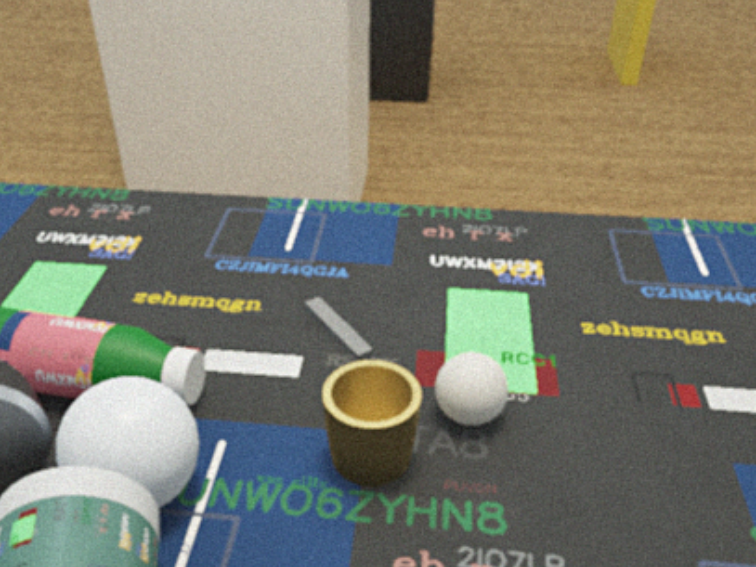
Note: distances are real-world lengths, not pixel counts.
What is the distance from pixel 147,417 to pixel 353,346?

6 in

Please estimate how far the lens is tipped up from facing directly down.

55 degrees

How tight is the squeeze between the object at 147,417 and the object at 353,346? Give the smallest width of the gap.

5 in

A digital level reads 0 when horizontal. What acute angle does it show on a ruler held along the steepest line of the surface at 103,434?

34 degrees

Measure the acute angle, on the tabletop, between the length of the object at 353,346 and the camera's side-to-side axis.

56 degrees

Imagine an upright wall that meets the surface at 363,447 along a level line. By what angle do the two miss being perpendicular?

87 degrees

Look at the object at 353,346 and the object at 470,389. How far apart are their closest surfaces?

2 in

